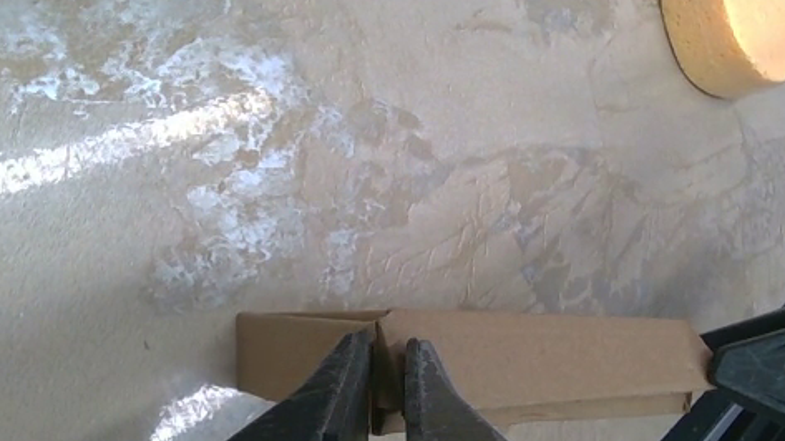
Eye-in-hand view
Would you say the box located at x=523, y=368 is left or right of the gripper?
Right.
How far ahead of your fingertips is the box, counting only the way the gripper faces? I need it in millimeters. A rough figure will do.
8 mm.
